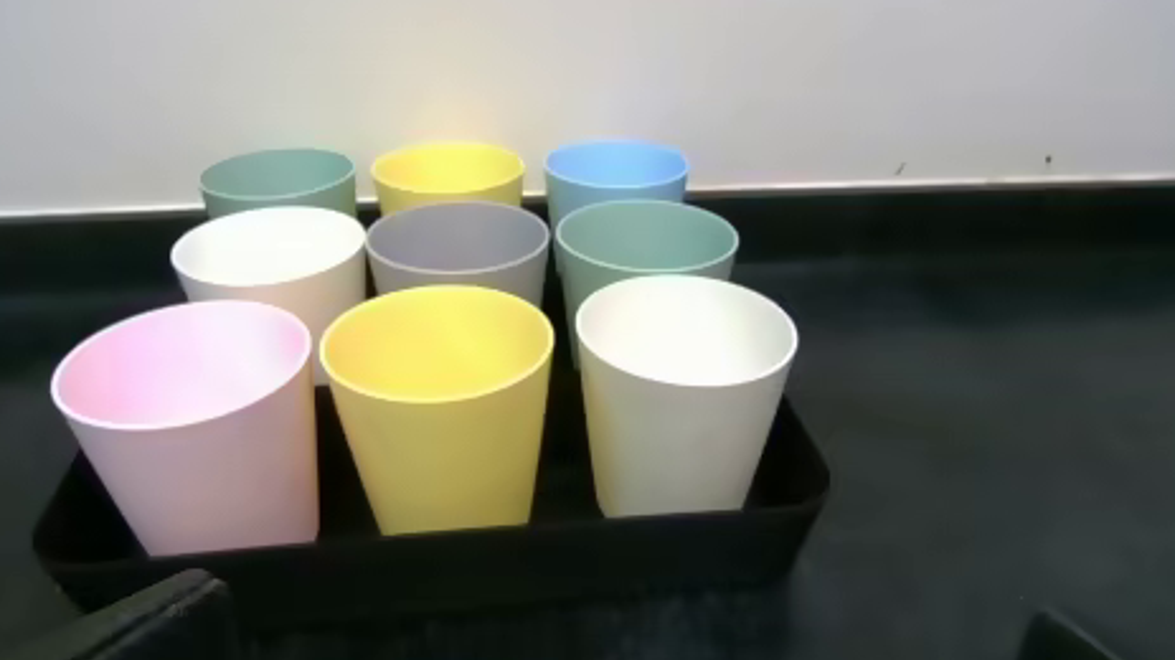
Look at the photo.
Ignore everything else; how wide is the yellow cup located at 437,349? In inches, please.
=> Roughly 2.7 in.
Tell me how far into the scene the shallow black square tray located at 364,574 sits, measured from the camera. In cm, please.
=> That's 27.8 cm.
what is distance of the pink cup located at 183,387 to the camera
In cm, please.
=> That's 31.2 cm.
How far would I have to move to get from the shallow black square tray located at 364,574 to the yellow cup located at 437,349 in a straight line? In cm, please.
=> My estimate is 9.7 cm.
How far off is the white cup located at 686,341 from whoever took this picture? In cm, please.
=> 34.6 cm or so.
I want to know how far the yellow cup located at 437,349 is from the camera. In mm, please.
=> Roughly 332 mm.
